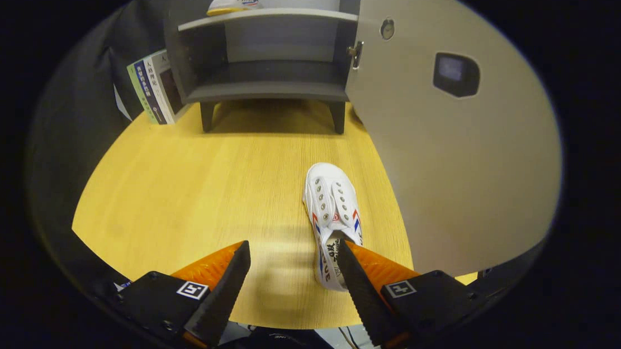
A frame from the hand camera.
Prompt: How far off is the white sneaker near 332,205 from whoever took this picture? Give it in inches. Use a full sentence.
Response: The camera is separated from the white sneaker near 332,205 by 9.1 inches.

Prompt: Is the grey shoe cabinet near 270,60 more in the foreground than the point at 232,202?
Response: No.

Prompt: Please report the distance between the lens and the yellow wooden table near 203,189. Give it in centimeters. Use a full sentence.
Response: The camera is separated from the yellow wooden table near 203,189 by 29.4 centimeters.

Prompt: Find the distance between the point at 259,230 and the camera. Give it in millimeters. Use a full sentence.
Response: The point at 259,230 is at a depth of 261 millimeters.

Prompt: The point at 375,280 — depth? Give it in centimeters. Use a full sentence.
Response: The distance from the camera to the point at 375,280 is 8.3 centimeters.

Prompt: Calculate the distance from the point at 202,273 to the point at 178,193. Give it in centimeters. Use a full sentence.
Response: The distance separating the point at 202,273 and the point at 178,193 is roughly 27.4 centimeters.

